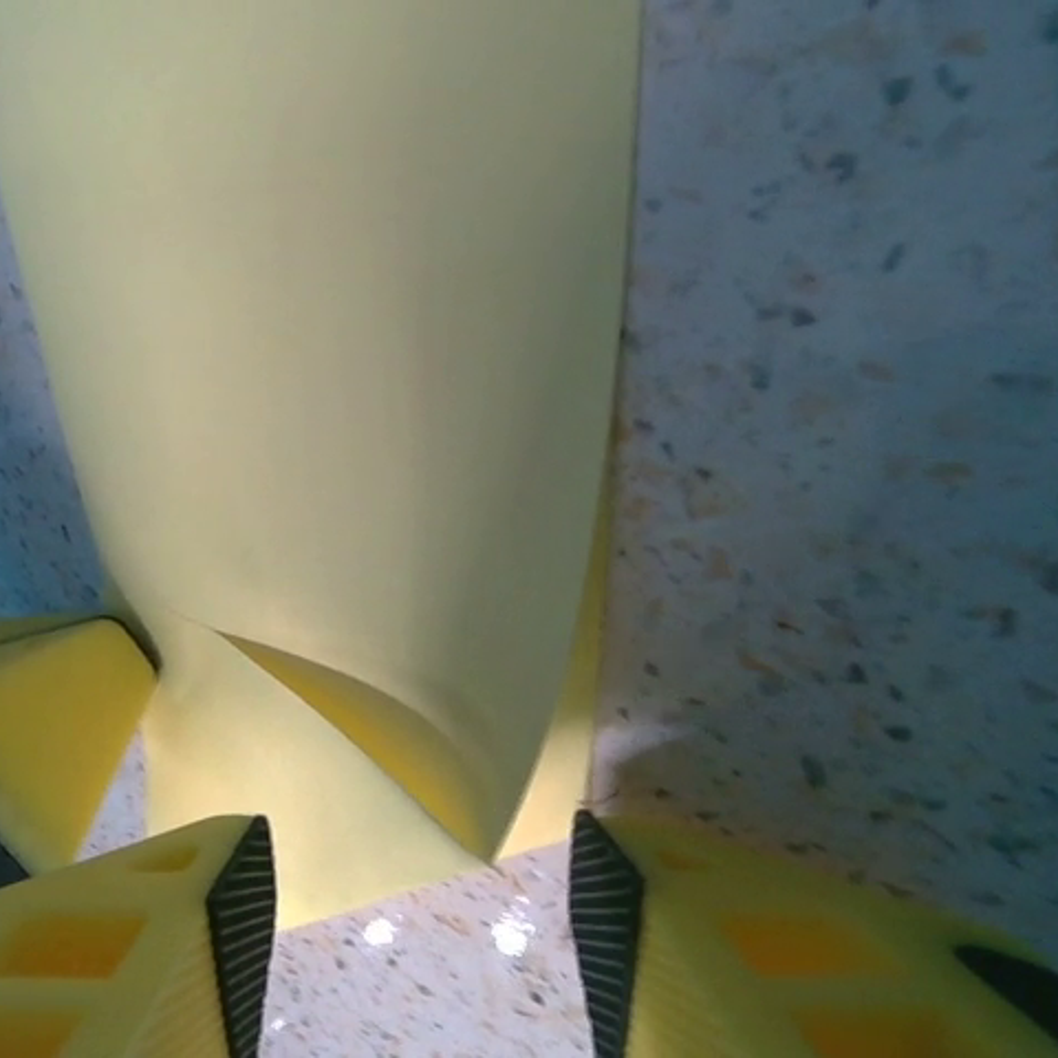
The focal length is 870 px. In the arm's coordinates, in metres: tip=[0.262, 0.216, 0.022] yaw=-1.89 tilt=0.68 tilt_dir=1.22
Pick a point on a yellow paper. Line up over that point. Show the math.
Yellow paper: at (322, 230)
Spot straight below the gripper: (501, 784)
Gap right in the picture ≈ -0.024 m
Gap up in the picture ≈ 0.063 m
Picture right, in the arm's axes = (cos(yaw), sin(yaw)) = (cos(-1.89), sin(-1.89)) = (-0.314, -0.949)
Picture up, in the arm's axes = (-sin(yaw), cos(yaw)) = (0.949, -0.314)
Move = gap right * picture right + gap up * picture up = -0.024 * (-0.314, -0.949) + 0.063 * (0.949, -0.314) = (0.067, 0.003) m
New position = tip + move = (0.262, 0.216) + (0.067, 0.003) = (0.329, 0.219) m
Length of the move = sqrt(0.067^2 + 0.003^2) = 0.067 m
Lined up before moving (within 0.02 m)? 0.067 >= 0.02, so no
